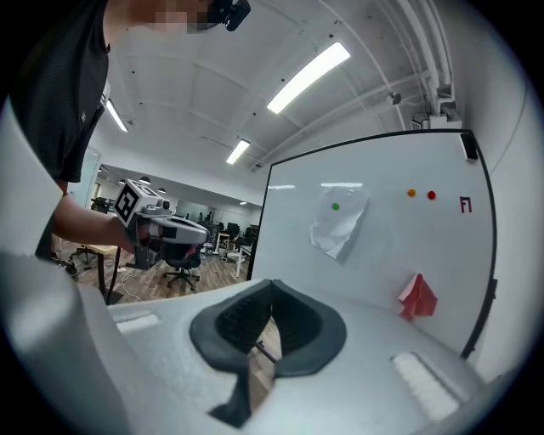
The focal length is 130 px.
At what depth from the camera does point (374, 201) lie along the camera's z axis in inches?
17.03

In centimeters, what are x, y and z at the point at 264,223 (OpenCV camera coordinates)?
(-5.2, 5.6, 87.9)

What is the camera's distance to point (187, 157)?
3772mm

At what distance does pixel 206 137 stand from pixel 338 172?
4.186 metres

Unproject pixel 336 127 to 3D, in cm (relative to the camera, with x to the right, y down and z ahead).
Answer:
(137.0, -189.0, 226.4)

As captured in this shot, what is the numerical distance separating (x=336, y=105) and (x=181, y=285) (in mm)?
4327

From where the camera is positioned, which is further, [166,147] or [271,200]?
[166,147]

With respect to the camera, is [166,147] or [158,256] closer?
[158,256]

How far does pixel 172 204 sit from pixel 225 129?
369.5cm

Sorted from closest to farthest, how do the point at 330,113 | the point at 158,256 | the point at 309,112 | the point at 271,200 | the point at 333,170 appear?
the point at 158,256 → the point at 333,170 → the point at 271,200 → the point at 330,113 → the point at 309,112

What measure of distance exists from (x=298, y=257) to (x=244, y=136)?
3.711 metres

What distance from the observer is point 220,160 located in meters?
4.170

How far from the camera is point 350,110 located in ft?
5.777

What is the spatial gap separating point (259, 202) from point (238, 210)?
1.063 metres

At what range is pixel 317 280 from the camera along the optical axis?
1.723 ft

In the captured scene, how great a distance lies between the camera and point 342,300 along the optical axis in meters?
0.424

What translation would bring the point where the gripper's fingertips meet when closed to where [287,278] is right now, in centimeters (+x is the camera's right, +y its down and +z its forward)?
(9.0, 28.2, 53.7)

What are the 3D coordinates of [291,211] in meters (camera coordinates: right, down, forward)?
(0.109, -0.022, 0.736)

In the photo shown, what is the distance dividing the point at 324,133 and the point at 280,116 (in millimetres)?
1064

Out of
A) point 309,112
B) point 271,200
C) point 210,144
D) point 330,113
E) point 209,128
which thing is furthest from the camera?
point 210,144

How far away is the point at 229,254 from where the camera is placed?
3.459 m

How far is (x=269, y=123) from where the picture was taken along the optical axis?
2.738 m

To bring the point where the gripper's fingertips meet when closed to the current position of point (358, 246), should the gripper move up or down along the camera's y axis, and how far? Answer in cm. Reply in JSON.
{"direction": "down", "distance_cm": 7.0}

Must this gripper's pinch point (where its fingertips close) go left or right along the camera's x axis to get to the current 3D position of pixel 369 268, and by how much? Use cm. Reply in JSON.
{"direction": "right", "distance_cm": 37.0}

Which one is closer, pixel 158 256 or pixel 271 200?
pixel 158 256

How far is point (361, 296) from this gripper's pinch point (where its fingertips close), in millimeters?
509

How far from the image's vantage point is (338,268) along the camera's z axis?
0.475m
